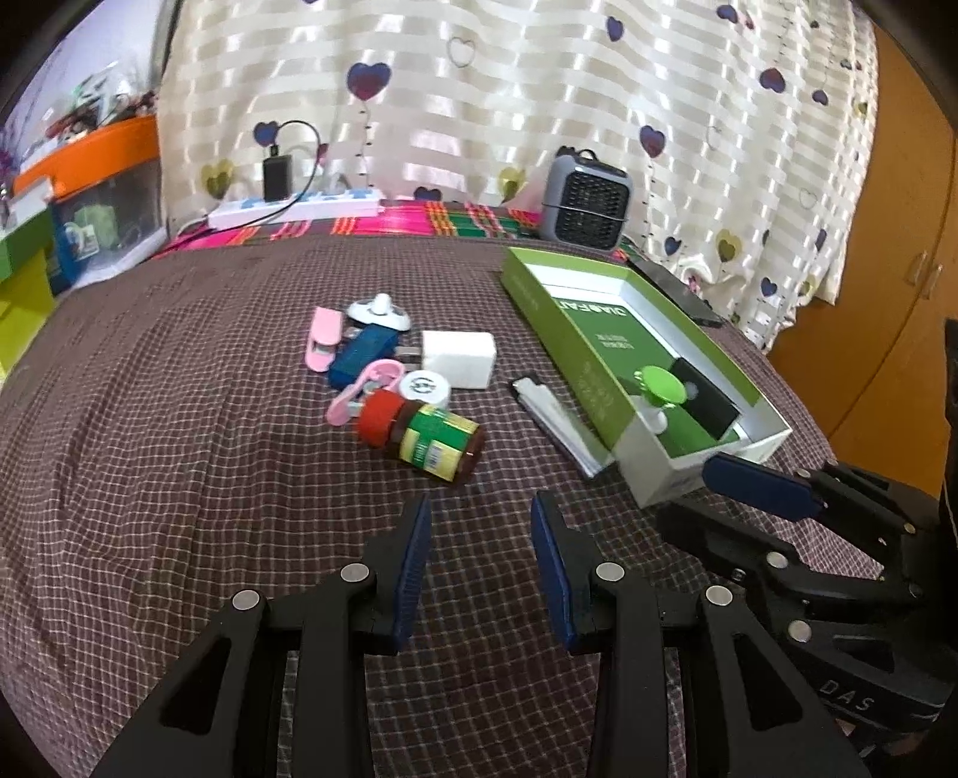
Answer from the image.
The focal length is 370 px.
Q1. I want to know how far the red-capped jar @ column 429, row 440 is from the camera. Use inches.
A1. approximately 6.0 in

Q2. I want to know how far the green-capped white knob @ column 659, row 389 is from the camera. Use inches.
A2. approximately 7.8 in

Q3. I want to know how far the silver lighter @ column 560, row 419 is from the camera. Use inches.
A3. approximately 7.9 in

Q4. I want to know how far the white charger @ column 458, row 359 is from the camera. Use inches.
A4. approximately 7.8 in

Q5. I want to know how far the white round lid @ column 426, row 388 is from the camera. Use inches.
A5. approximately 7.4 in

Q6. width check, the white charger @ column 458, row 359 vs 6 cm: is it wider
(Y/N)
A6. N

